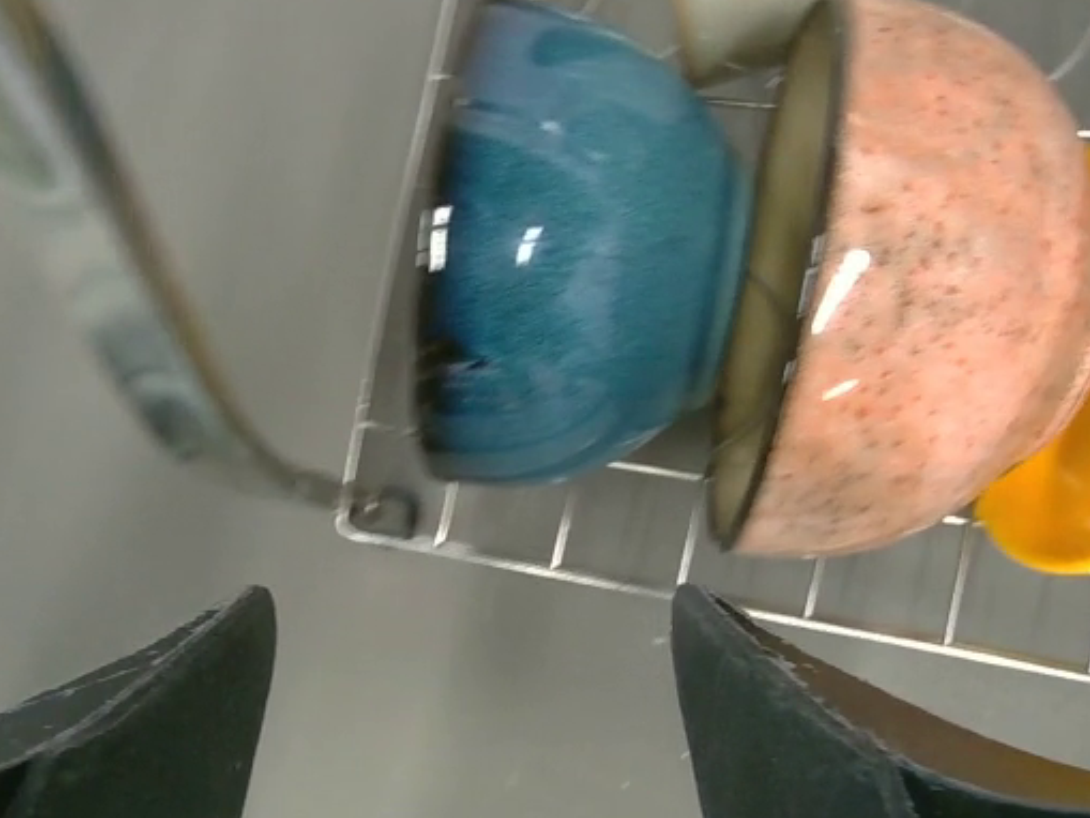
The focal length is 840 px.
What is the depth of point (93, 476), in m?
0.345
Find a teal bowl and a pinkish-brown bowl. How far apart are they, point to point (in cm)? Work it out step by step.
Teal bowl: pixel (589, 213), depth ≈ 17.1 cm
Pinkish-brown bowl: pixel (936, 236), depth ≈ 14.3 cm
Difference across the image ≈ 5.8 cm
Depth difference = 17.1 - 14.3 = 2.8 cm
Distance = √(difference across the image² + depth difference²) = √(5.8² + 2.8²) = 6.4 cm
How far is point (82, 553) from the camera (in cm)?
34.2
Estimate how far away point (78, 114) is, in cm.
11.9
